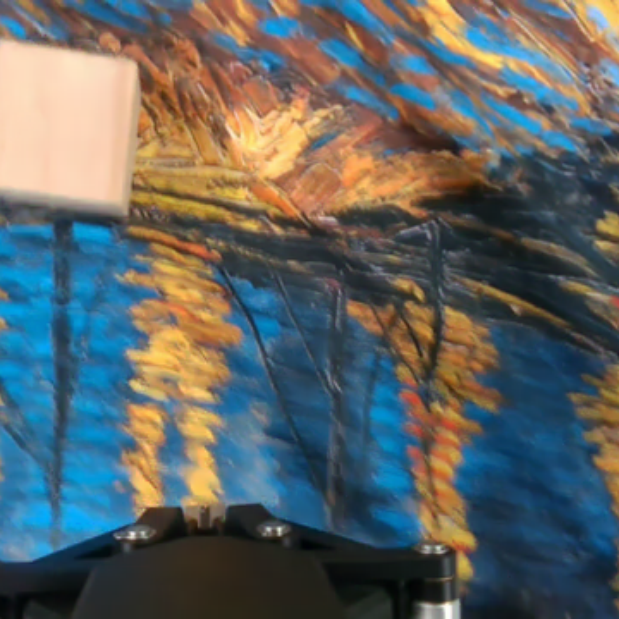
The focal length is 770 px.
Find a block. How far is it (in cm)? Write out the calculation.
Position in the image: (64, 102)
Edge pixels: (53, 207), (72, 50)
Size in pixels = √((72 − 53)² + (207 − 50)²) = 158 px
True size ≈ 6.7 cm
Distance from the camera = focal length × true size ÷ size in pixels = 770 × 6.7 ÷ 158 = 32.7 cm
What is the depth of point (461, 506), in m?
0.412
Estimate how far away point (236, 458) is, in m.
0.403
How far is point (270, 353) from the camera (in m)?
0.401
